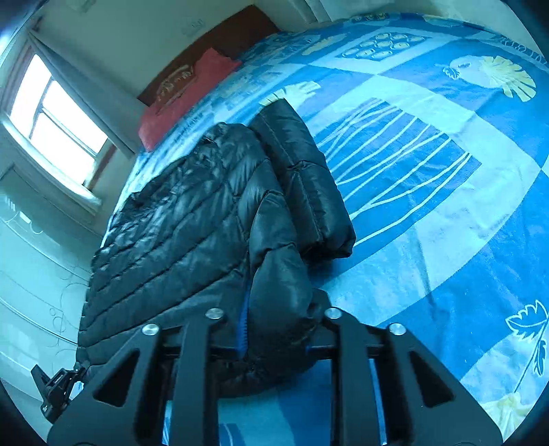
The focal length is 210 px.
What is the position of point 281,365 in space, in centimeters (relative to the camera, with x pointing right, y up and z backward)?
(0.3, -6.6, -8.2)

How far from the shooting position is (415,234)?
0.348ft

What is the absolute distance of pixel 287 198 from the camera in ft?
0.44

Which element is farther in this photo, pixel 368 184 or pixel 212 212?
pixel 212 212

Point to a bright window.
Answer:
(58,120)

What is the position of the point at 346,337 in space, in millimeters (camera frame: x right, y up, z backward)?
(25, -41, -64)

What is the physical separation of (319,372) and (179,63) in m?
1.77

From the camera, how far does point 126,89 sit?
3.657 ft

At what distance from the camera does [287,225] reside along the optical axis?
113 millimetres

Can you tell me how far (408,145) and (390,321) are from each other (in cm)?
12.7

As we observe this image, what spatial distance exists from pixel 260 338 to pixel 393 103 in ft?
0.73

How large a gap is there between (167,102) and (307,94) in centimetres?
117.9

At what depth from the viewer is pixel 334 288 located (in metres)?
0.12

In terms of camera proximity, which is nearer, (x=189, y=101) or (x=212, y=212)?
(x=212, y=212)

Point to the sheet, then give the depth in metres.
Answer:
(428,191), 0.110 metres

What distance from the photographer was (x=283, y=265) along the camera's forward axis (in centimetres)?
9.5

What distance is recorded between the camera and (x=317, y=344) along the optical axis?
0.214ft

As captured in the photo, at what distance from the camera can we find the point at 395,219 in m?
0.12

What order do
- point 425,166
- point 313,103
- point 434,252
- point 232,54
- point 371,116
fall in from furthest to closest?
point 232,54, point 313,103, point 371,116, point 425,166, point 434,252
